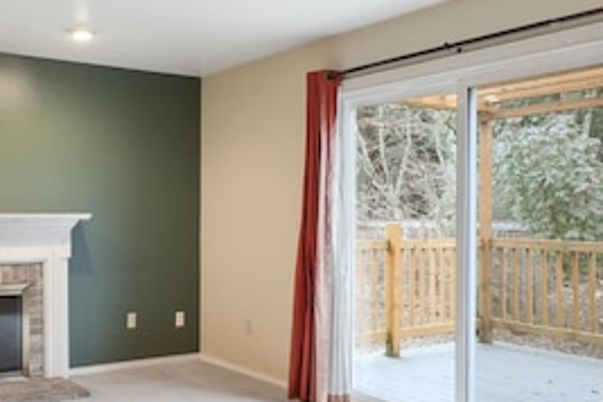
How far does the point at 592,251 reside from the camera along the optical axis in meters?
3.64

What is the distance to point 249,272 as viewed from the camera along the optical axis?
530 cm

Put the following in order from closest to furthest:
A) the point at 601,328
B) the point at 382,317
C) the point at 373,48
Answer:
the point at 601,328
the point at 373,48
the point at 382,317

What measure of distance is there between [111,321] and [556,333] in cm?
314

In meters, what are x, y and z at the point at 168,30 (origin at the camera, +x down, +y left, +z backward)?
(-1.11, 0.88, -4.30)

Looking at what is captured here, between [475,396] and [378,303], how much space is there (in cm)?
135

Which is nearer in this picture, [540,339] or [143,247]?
[540,339]

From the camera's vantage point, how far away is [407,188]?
4.77m

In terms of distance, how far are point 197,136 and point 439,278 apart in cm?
237

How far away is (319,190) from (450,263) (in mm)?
913

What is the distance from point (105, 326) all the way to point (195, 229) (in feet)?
3.81

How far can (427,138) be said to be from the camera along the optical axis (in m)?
4.47

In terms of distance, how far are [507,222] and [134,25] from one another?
249cm

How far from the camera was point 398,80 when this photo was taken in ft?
14.0

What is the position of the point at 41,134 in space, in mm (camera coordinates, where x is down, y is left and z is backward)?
(-514, 1996, -4867)

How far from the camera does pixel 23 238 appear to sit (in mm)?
4618

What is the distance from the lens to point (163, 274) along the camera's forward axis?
555 centimetres

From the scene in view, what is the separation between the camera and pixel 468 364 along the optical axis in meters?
3.97

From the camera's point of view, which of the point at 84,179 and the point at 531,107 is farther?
the point at 84,179

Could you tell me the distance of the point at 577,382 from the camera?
4029 millimetres

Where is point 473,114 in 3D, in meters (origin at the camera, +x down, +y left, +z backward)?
(-0.48, -0.91, -4.01)

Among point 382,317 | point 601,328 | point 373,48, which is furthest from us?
point 382,317
